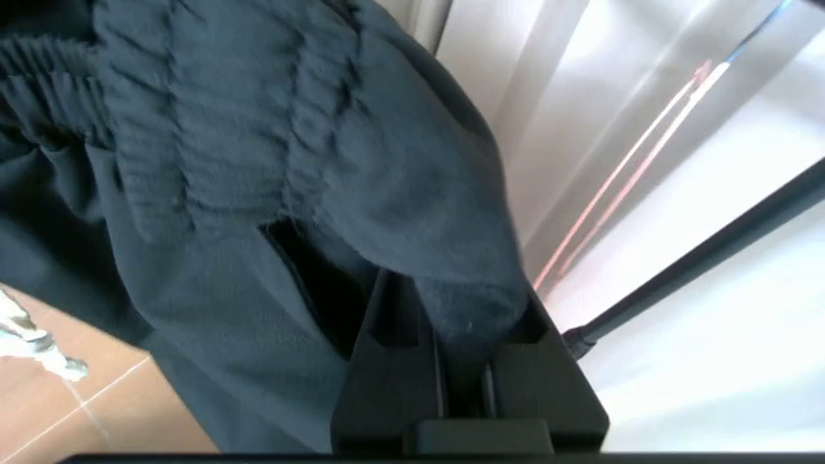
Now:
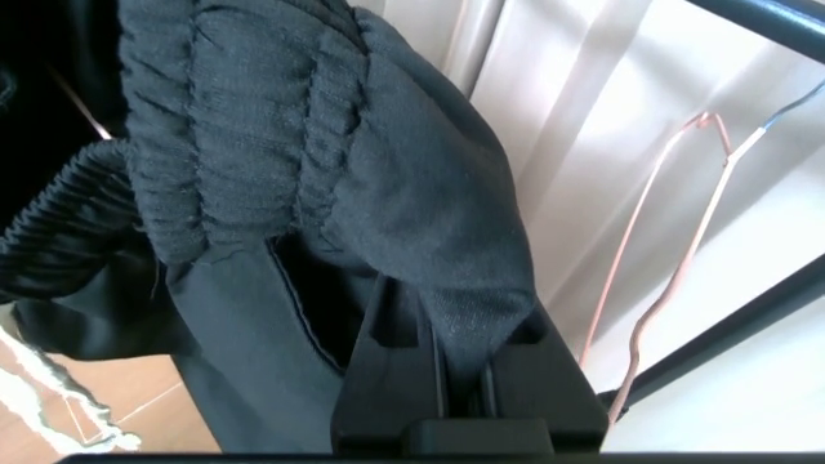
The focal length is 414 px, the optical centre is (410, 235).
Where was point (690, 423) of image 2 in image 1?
[662, 344]
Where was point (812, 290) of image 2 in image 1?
[777, 212]
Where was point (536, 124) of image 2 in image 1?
[513, 53]
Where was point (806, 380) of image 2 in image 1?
[769, 298]
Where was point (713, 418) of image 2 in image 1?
[683, 338]
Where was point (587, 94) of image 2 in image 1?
[559, 18]
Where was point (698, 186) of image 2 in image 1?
[672, 112]
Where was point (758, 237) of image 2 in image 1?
[731, 162]
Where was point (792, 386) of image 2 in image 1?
[756, 304]
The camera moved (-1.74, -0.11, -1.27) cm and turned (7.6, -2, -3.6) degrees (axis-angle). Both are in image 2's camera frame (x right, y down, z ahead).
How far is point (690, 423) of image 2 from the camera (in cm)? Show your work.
Match in image 1: (662, 344)
Lens distortion: small
With the camera's turn undone = (662, 344) rotated by (-7.6, 2, 3.6) degrees = (686, 426)
Disparity in x = 686 - 690 = -4 px, too small to triangulate
Estimated depth ~ 70.8 cm
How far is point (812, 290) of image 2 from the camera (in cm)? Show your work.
Match in image 1: (777, 212)
Lens distortion: too large to triangulate
Estimated depth ~ 29.1 cm
